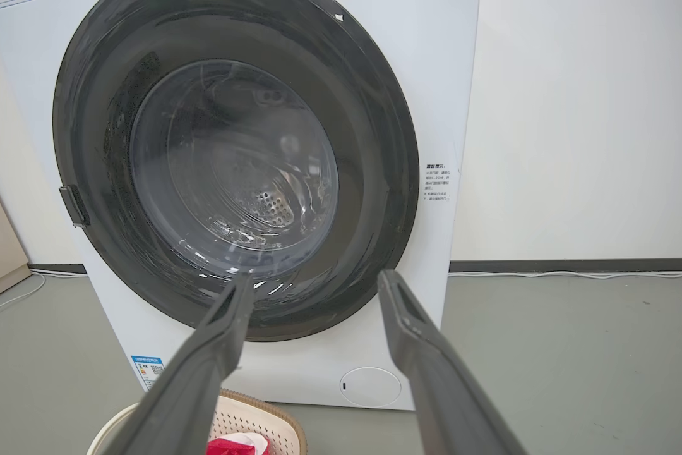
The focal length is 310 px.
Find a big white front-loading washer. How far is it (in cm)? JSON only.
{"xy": [248, 122], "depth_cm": 39.6}
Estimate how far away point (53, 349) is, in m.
0.839
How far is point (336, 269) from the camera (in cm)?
42.6
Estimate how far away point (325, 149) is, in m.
0.376
